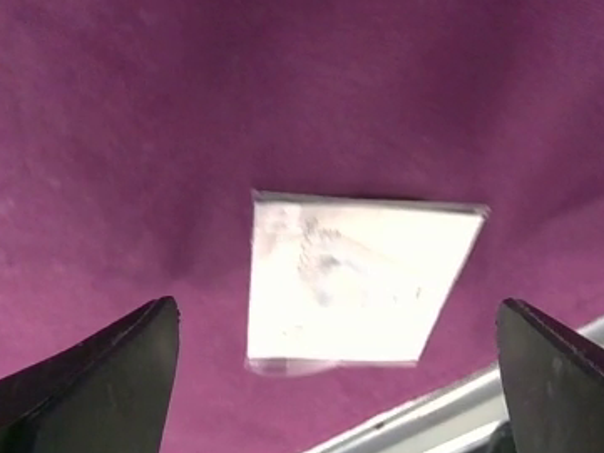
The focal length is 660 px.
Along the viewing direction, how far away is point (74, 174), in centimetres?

12.8 centimetres.

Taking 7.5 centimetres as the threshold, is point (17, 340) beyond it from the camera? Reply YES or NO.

YES.

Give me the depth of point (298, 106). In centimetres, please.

11.7 centimetres.

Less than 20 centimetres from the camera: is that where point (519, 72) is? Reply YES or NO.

YES.

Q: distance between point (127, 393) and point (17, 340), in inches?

2.8 inches.

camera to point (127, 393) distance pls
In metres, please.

0.116 metres.

